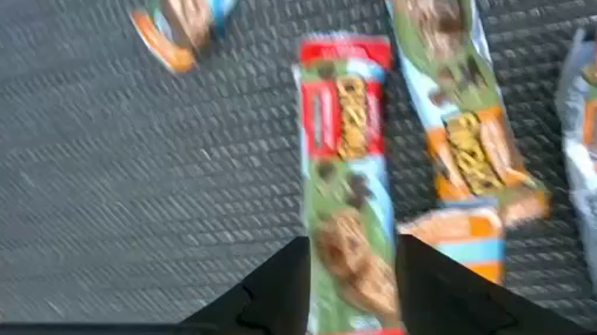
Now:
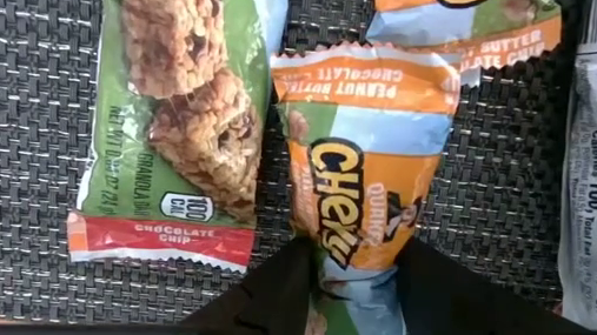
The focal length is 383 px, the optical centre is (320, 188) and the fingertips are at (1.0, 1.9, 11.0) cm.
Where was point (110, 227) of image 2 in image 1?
out of view
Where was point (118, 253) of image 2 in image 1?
out of view
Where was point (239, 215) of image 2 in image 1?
[390, 321]
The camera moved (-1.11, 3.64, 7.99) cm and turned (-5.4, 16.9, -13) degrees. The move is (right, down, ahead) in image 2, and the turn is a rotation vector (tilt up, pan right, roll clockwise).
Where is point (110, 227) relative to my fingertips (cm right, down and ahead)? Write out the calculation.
In image 1: out of view, so can't triangulate
Estimated depth ≈ 9.0 cm
Right of the camera = (x - centre x) × depth / focal length = (110 - 320) × 9.0 / 383 = -4.9 cm
Down from the camera = (y - centre y) × depth / focal length = (227 - 188) × 9.0 / 383 = 0.9 cm
From the fingertips = (right, down, depth) - fingertips = (-4.9, 0.9, 9.0) - (1.0, 1.9, 11.0) = (-5.9, -1.0, -2.0) cm
Is that point where the fingertips would close? no
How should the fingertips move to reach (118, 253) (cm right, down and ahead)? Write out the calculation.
In image 1: out of view, so can't triangulate
Estimated depth ≈ 9.4 cm
Right of the camera = (x - centre x) × depth / focal length = (118 - 320) × 9.4 / 383 = -5.0 cm
Down from the camera = (y - centre y) × depth / focal length = (253 - 188) × 9.4 / 383 = 1.6 cm
From the fingertips = (right, down, depth) - fingertips = (-5.0, 1.6, 9.4) - (1.0, 1.9, 11.0) = (-6.0, -0.3, -1.6) cm
Is that point where the fingertips would close? no
